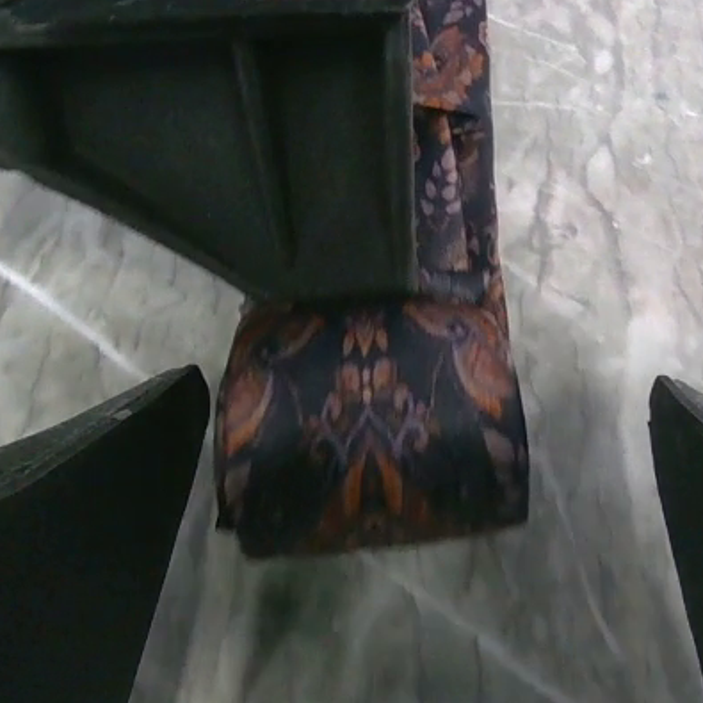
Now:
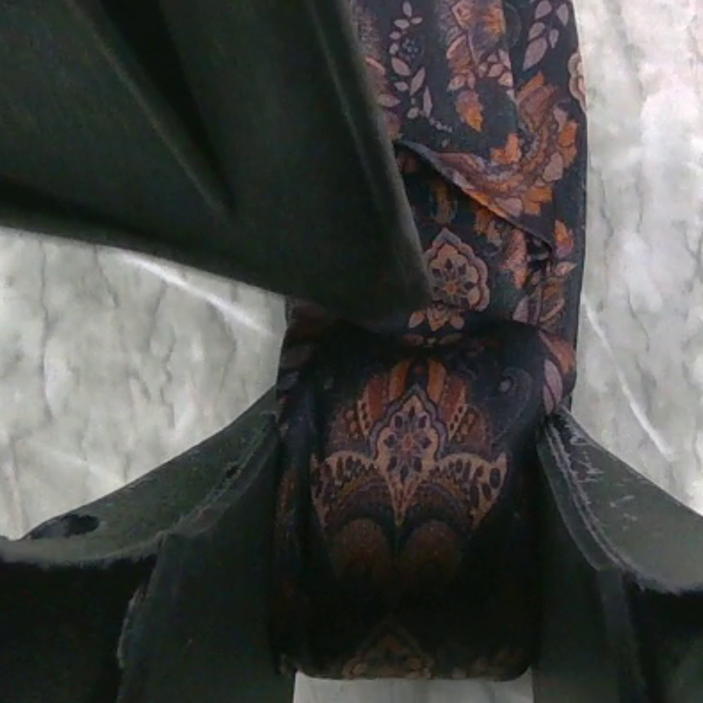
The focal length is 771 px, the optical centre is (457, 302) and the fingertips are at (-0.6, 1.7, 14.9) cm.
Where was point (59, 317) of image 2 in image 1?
[44, 411]
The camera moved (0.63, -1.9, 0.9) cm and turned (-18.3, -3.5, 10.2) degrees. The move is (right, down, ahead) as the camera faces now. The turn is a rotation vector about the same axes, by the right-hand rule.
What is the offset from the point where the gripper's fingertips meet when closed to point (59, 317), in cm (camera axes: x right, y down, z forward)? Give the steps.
Same point in image 1: (44, 411)
Lens distortion: small
Corrected for the turn = (44, 411) rotated by (18.3, 3.5, -10.2) degrees = (109, 230)
Disparity in y = 230 - 317 = -87 px
Pixels from centre = 230 - 302 = -72 px
Depth = (focal length × move down - pixels from centre × move ahead) / disparity = (771 × (-1.9) - (-72) × 0.9) / (-87) = (-1464.9 - (-64.8)) / (-87) = -1400.1 / (-87) = 16.1 cm
Right of the camera = (x - centre x) × depth / focal length = (59 - 457) × 16.1 / 771 = -8.3 cm
Down from the camera = (y - centre y) × depth / focal length = (317 - 302) × 16.1 / 771 = 0.3 cm
From the fingertips = (right, down, depth) - fingertips = (-8.3, 0.3, 16.1) - (-0.6, 1.7, 14.9) = (-7.7, -1.4, 1.2) cm
Between the fingers? no
